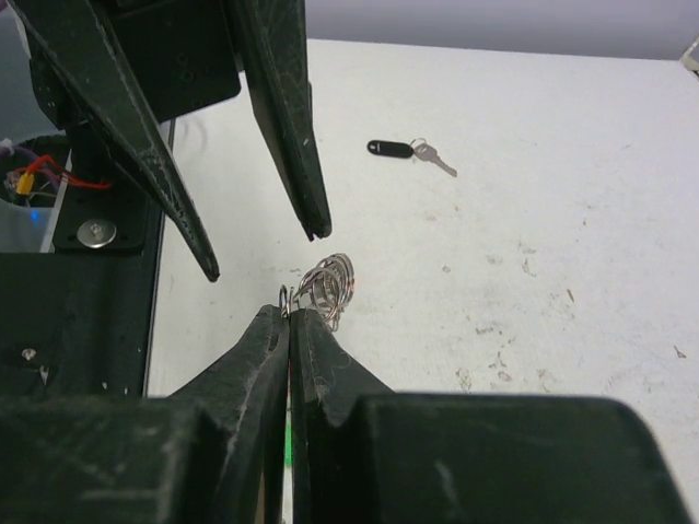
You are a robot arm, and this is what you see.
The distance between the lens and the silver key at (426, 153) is 49.5cm.
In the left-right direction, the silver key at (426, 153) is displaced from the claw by 13.7cm right.
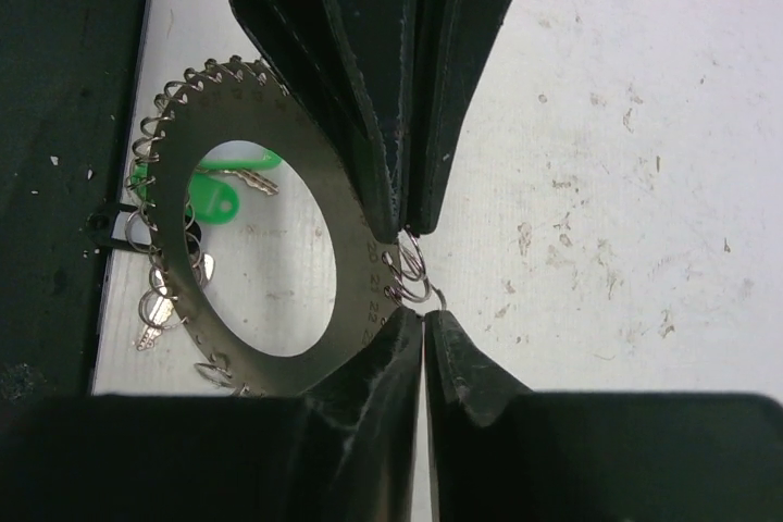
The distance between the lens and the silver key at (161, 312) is 22.4cm.
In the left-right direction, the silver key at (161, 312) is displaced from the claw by 12.6cm left.
